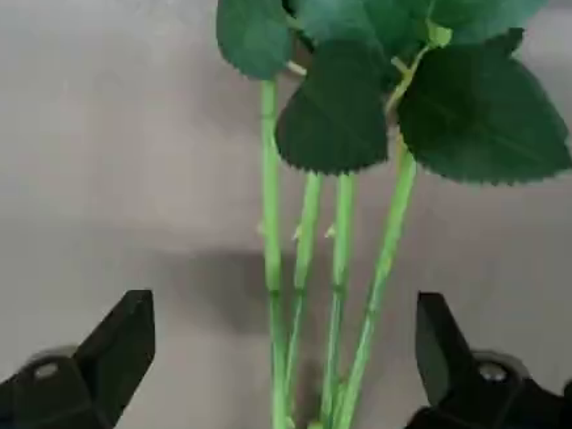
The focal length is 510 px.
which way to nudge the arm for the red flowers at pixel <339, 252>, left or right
right

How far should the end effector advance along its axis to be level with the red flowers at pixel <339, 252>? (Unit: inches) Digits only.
1.2

